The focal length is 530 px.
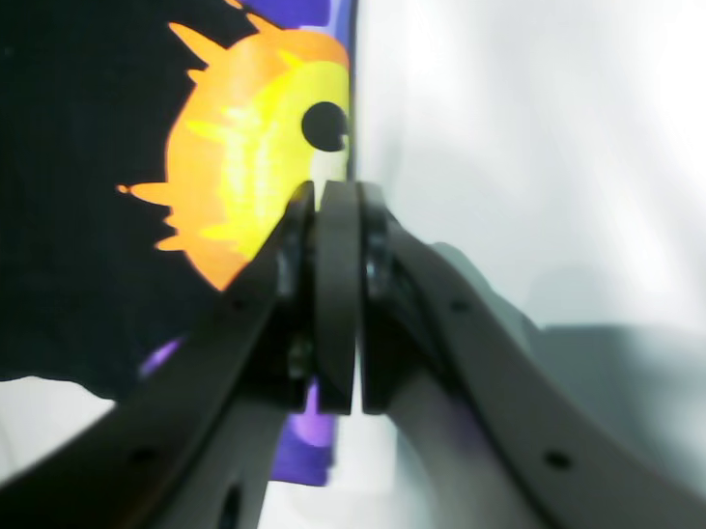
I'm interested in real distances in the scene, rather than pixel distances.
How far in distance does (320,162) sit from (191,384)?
4.43 inches

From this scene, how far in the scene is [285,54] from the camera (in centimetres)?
17.4

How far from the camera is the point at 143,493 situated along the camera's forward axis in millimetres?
52

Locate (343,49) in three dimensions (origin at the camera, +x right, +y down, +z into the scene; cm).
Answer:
(-0.3, -6.8, 16.8)

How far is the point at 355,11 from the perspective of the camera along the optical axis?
0.171 m

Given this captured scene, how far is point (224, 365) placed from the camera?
0.237 feet

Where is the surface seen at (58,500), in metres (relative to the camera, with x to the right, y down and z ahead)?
(-0.029, 0.023, 0.051)

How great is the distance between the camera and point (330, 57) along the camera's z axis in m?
0.169

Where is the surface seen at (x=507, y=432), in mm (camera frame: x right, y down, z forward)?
(18, 19, 61)

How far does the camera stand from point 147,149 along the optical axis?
0.693 feet

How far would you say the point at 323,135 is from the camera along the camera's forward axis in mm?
169

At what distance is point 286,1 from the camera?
0.174m

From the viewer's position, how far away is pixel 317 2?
0.556 ft

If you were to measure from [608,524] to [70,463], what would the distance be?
5.5 cm

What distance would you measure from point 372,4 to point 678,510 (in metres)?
0.161
